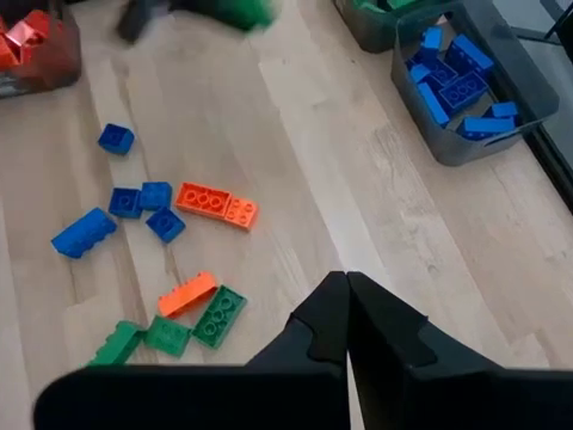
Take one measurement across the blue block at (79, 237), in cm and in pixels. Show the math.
Physical size ≈ 6.5 cm
Opposite edges: (60, 252), (107, 216)
Size in the image = √((107 - 60)² + (252 - 216)²) = 59 px
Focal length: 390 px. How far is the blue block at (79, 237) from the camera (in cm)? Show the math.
Depth = focal length · physical size / size in the image = 390 · 6.5 / 59 = 43.0 cm
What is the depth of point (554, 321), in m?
0.448
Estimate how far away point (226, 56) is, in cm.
57.0
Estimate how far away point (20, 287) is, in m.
0.456
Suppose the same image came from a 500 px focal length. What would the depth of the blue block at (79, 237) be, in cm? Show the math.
Depth = focal length · physical size / size in the image = 500 · 6.5 / 59 = 55.1 cm
